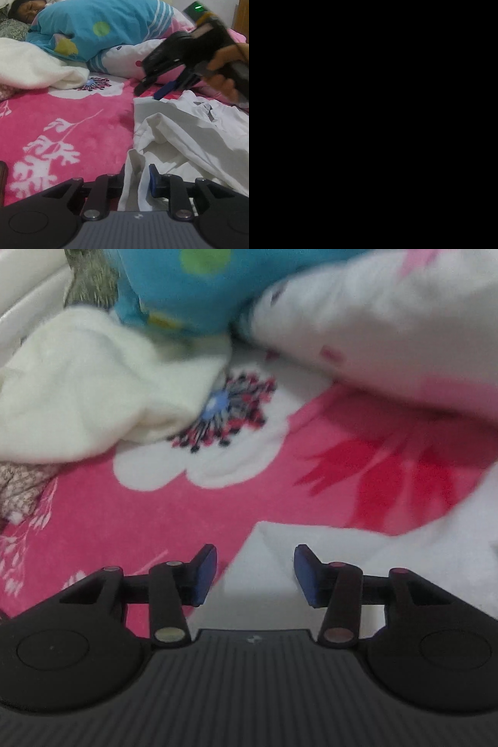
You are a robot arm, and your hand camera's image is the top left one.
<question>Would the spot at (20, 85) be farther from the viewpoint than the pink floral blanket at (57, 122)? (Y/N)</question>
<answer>Y.</answer>
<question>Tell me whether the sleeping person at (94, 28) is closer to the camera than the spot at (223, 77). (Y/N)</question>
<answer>N.</answer>
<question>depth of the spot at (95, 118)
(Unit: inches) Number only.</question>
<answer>10.2</answer>
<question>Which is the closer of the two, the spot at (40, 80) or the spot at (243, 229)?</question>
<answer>spot at (243, 229)</answer>
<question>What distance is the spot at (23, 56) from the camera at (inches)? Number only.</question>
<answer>12.1</answer>
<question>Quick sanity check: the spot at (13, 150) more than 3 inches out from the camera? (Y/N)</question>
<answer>Y.</answer>
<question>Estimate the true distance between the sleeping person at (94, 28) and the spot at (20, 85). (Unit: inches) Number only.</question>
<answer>10.5</answer>
